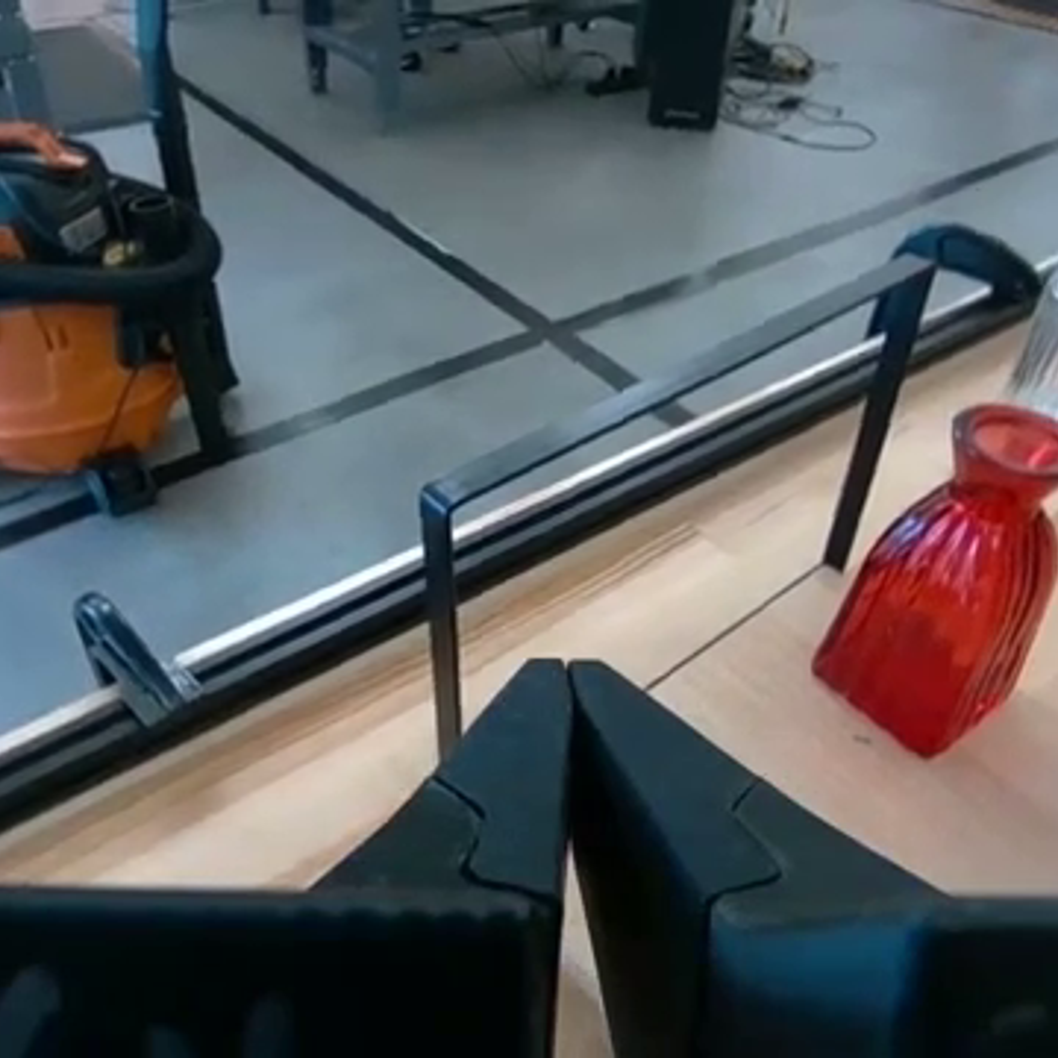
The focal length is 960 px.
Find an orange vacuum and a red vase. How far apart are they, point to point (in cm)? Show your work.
Orange vacuum: pixel (60, 260), depth ≈ 158.5 cm
Red vase: pixel (924, 650), depth ≈ 31.2 cm
Gap in the image plane ≈ 99.4 cm
Depth gap = 158.5 - 31.2 = 127.3 cm
Distance = √(gap in the image plane² + depth gap²) = √(99.4² + 127.3²) = 161.5 cm
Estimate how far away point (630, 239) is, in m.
2.776
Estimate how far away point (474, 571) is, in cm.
44.6
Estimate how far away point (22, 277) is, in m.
1.524
